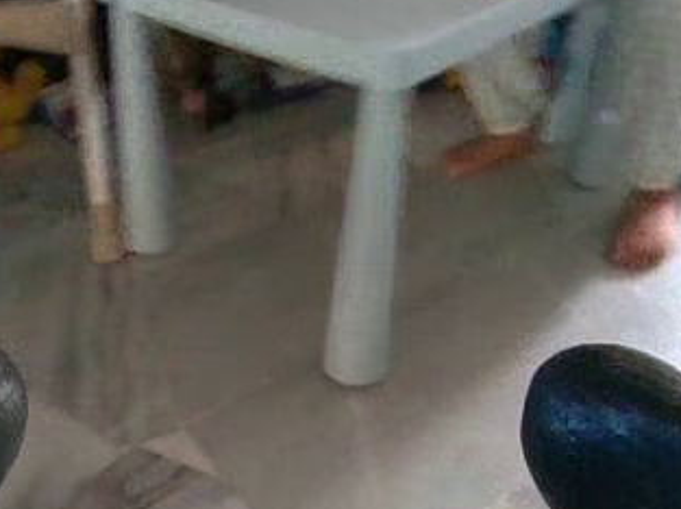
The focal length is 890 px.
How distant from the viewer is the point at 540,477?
10.3cm

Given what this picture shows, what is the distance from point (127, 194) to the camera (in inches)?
52.28

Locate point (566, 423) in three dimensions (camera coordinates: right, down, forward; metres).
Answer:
(0.024, 0.018, 0.097)

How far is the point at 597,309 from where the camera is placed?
131.7 centimetres

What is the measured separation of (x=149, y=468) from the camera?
103.8cm

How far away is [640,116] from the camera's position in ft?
4.510

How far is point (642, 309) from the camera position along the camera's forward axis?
4.344 feet

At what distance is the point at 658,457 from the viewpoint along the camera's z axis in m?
0.082

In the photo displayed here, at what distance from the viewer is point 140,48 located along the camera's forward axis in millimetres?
1200

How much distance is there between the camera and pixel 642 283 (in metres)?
1.371
